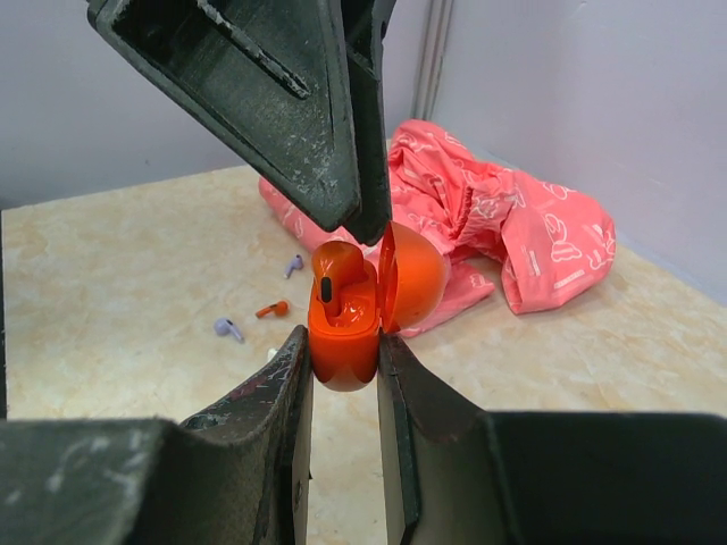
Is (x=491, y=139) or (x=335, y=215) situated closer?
(x=335, y=215)

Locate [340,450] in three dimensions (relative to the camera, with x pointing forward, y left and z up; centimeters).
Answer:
(34.7, 1.8, -13.6)

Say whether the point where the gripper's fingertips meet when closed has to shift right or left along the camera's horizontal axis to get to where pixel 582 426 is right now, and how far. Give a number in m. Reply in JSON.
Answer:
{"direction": "right", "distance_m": 0.020}

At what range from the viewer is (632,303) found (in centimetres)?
51.2

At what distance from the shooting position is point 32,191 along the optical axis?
24.62 inches

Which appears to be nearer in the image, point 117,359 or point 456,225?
point 117,359

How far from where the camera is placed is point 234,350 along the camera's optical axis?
0.413 meters

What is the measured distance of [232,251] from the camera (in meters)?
0.525

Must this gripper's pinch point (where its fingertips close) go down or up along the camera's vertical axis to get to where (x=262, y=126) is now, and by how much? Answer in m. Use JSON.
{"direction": "up", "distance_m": 0.060}

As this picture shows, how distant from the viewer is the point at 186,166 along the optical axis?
72.0 centimetres

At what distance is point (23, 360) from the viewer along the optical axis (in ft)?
1.267

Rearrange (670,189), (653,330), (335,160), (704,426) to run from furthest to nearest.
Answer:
(670,189) > (653,330) > (335,160) > (704,426)

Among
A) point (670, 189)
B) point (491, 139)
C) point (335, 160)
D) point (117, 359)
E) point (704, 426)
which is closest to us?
point (704, 426)

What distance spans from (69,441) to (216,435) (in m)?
0.037

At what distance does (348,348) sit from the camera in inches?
4.63

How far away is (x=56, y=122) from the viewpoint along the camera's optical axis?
0.594 meters

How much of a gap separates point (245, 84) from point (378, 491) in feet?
0.973

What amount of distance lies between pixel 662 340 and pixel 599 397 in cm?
12.9

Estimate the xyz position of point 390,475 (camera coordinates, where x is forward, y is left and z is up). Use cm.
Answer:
(10.3, -0.6, -4.6)

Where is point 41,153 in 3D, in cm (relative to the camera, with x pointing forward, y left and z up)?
(60.5, 44.3, 16.8)

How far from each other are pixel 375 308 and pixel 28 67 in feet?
2.136

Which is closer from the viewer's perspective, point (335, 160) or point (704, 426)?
point (704, 426)

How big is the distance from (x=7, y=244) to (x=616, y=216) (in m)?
0.776

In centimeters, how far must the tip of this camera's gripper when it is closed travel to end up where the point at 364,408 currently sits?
24.6

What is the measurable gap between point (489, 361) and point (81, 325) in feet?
1.286

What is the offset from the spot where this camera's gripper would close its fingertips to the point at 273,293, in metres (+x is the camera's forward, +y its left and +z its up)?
(0.327, 0.092, 0.002)

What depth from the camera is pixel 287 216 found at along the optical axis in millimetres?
538
